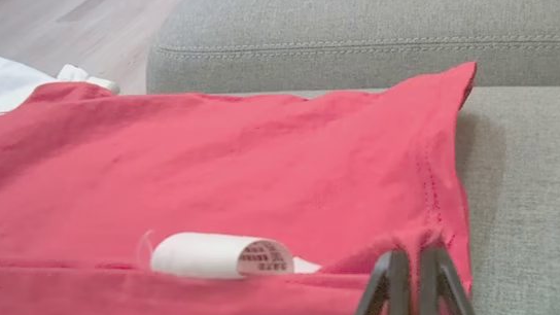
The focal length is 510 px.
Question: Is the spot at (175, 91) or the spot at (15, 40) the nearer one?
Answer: spot at (175, 91)

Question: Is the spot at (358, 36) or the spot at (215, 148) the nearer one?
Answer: spot at (215, 148)

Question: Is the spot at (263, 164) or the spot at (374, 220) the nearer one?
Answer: spot at (374, 220)

